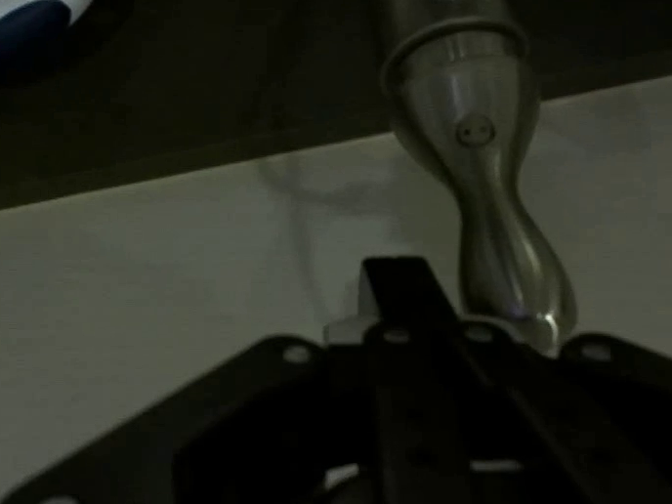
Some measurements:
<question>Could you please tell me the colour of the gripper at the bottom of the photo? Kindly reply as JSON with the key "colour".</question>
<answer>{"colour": "black"}</answer>
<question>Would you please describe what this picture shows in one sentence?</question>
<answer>In a dimly lit view, a dark gripper reaches over a pale surface towards a shiny, curved metallic object, with part of a blue and white item at the top left.</answer>
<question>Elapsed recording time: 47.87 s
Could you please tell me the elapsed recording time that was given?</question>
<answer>47.87 s</answer>
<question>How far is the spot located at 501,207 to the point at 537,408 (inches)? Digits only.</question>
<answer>4.7</answer>
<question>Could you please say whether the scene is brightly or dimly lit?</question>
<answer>Dimly lit</answer>
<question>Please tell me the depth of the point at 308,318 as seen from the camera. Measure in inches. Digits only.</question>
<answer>13.8</answer>
